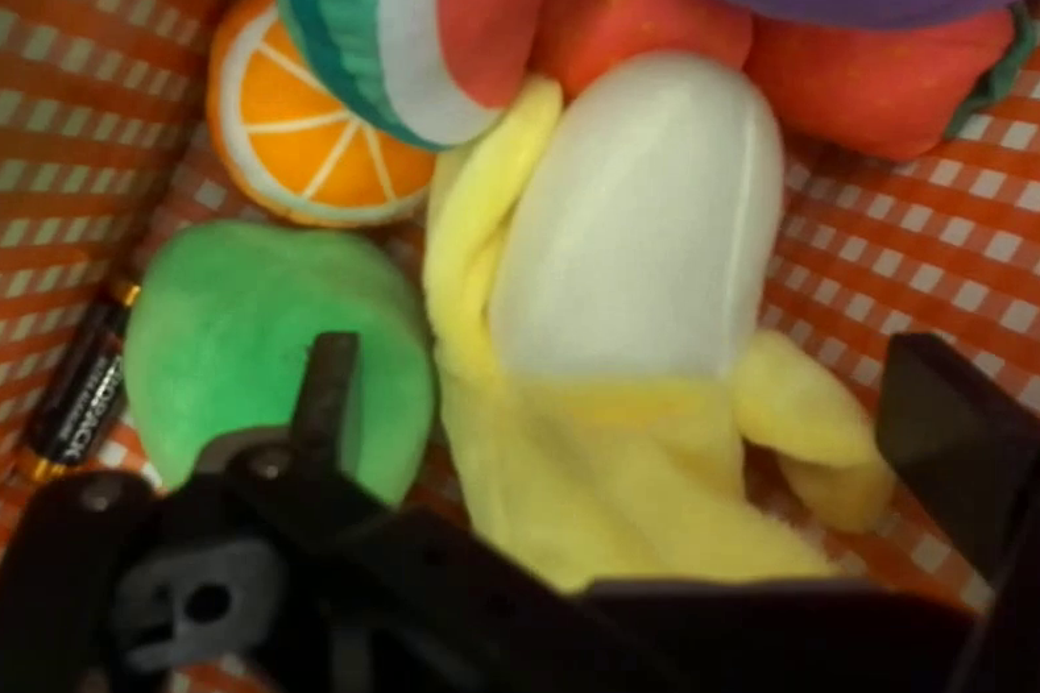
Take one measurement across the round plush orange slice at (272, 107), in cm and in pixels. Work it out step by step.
Real size ~ 4.8 cm
Opposite edges: (212, 44), (383, 224)
Size in the image = sqrt((383 - 212)**2 + (224 - 44)**2) = 248 px
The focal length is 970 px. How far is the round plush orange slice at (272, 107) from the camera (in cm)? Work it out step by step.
Distance = focal length * real size / size in the image = 970 * 4.8 / 248 = 18.8 cm
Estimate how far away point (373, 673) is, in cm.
10.0
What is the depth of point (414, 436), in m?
0.180
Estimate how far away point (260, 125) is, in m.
0.179
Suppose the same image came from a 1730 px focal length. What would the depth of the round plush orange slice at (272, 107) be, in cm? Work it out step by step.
Distance = focal length * real size / size in the image = 1730 * 4.8 / 248 = 33.5 cm
